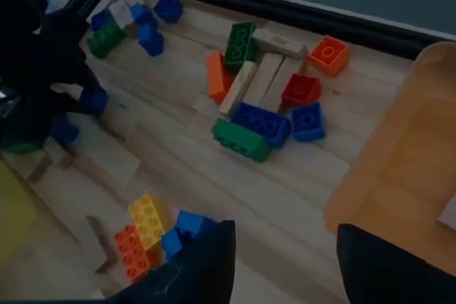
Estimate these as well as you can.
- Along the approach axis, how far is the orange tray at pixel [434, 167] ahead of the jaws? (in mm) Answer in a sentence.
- Counting only the direction the gripper points, the orange tray at pixel [434, 167] is ahead of the jaw tips by 187 mm.
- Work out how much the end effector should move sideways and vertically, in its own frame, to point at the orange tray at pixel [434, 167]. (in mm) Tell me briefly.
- Move the gripper 152 mm right and 39 mm down.
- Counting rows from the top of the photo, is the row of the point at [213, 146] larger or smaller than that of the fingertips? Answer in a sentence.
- The row number is smaller for the point at [213, 146].
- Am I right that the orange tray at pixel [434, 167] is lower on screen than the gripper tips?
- No.
